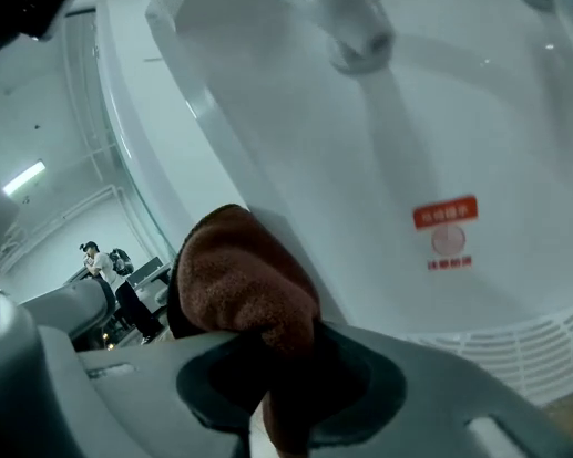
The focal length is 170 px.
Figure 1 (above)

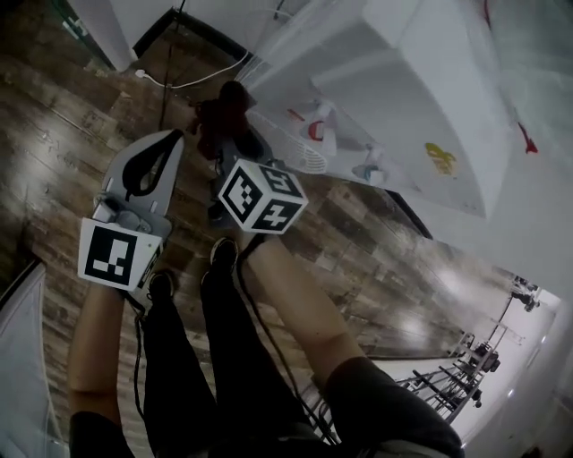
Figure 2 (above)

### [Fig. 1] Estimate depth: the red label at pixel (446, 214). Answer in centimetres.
6.6 centimeters

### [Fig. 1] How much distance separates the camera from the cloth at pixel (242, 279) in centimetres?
6.4 centimeters

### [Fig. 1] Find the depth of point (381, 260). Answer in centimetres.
10.0 centimeters

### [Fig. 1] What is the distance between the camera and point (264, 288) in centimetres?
6.3 centimeters

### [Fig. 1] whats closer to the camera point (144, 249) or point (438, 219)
Point (438, 219)

